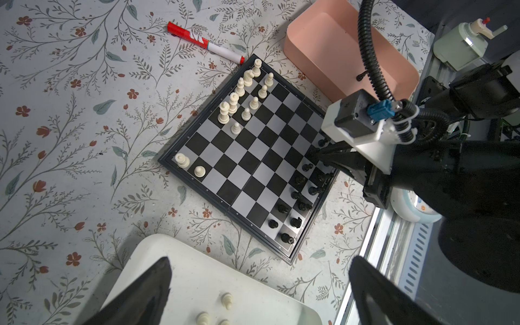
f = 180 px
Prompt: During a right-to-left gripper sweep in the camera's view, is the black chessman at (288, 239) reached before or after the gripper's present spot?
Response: before

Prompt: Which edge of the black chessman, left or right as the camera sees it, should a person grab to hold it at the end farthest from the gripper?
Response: right

